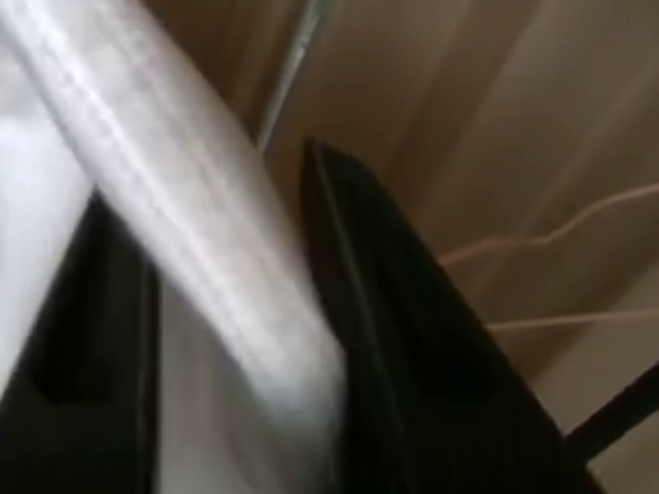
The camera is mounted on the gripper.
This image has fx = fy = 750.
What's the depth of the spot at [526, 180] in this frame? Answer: approx. 742 millimeters
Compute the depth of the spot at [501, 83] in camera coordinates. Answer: approx. 662 millimeters
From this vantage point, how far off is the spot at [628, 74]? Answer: approx. 651 millimeters
